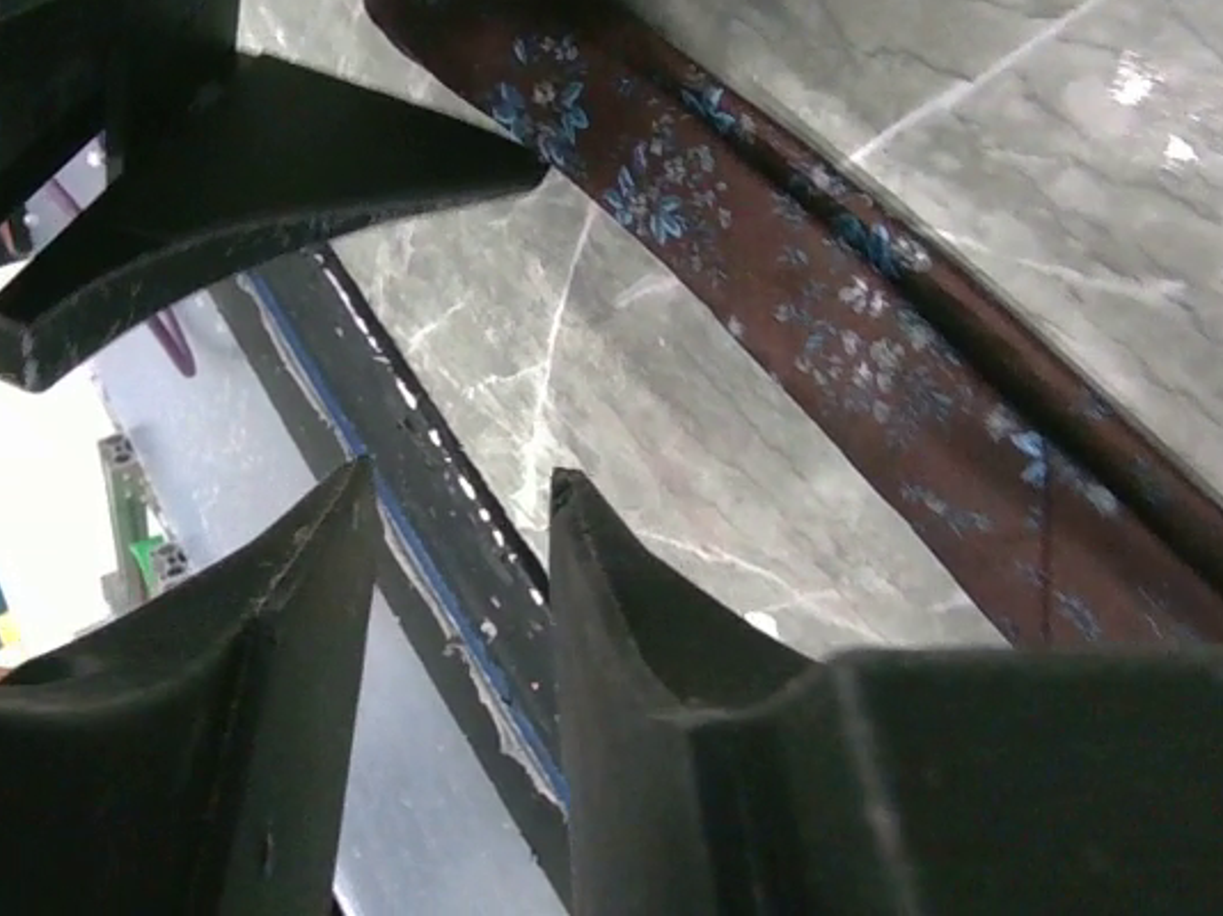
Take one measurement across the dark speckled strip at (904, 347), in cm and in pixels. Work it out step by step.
Physical size ≈ 3.5 cm
Edges: (827, 432), (971, 275)
Size in the image = √((971 − 827)² + (432 − 275)²) = 213 px
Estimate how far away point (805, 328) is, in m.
0.17
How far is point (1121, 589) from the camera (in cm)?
13.8
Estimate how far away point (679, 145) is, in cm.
18.1
